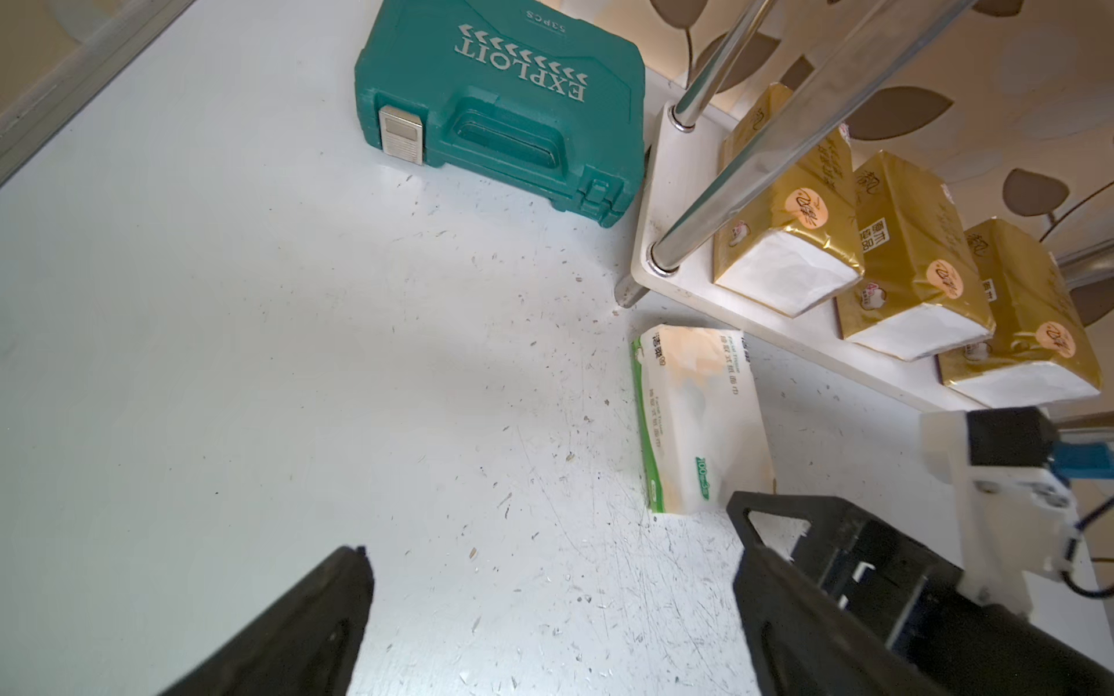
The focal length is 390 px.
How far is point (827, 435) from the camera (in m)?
0.401
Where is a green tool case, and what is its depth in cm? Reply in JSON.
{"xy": [496, 88], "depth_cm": 32.4}
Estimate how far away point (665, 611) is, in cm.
29.3
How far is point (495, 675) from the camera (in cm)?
24.5
